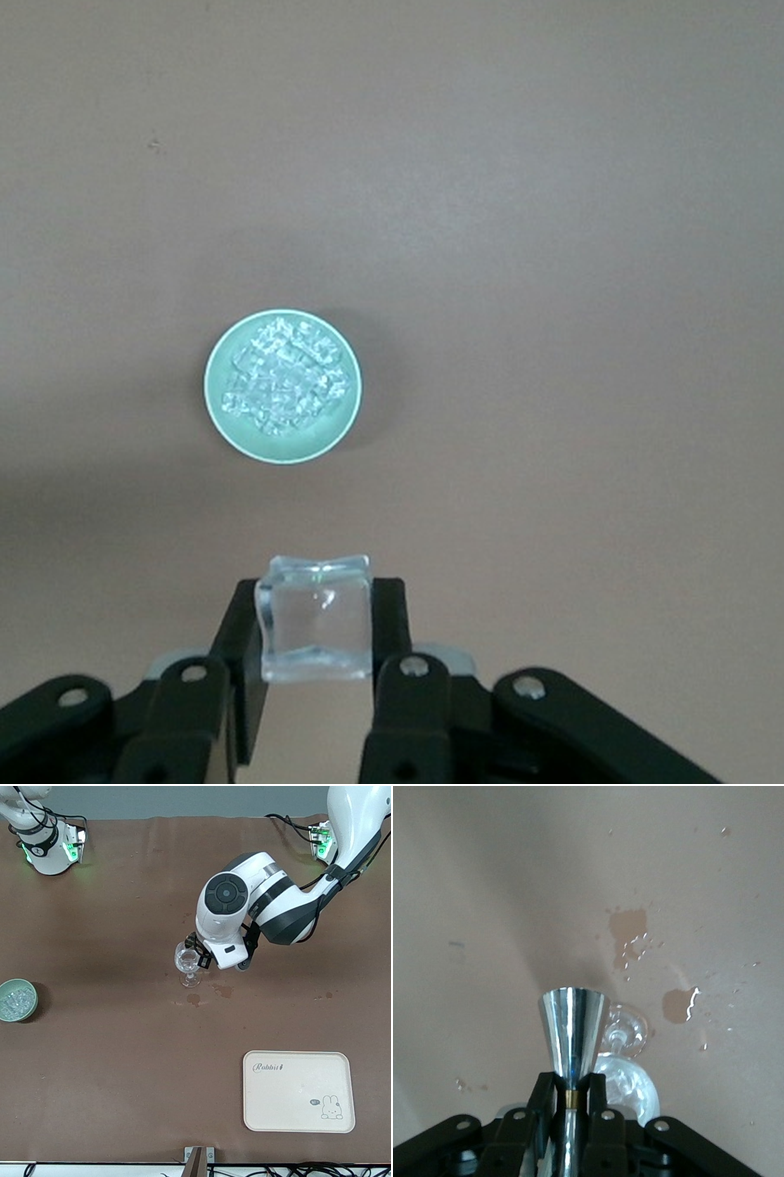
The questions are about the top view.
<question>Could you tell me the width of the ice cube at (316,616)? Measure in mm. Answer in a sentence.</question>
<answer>Side to side, the width of the ice cube at (316,616) is about 24 mm.</answer>
